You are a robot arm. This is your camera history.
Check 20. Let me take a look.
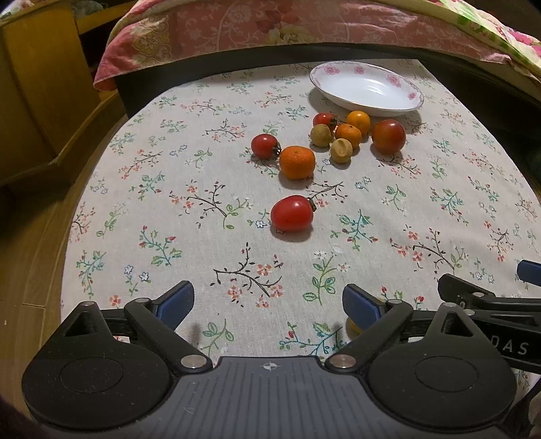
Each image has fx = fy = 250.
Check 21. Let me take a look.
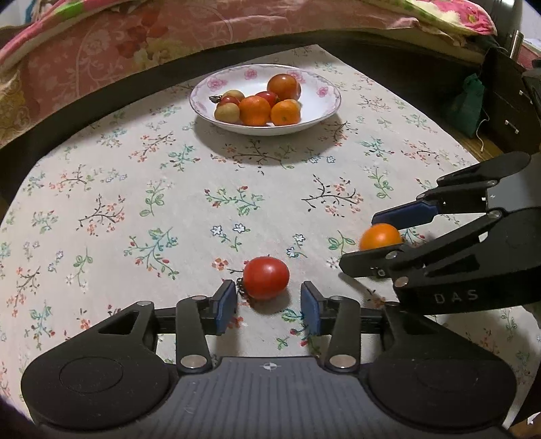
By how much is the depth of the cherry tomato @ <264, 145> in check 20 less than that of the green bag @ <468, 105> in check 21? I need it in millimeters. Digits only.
514

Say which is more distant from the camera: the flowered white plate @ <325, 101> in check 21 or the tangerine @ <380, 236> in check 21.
flowered white plate

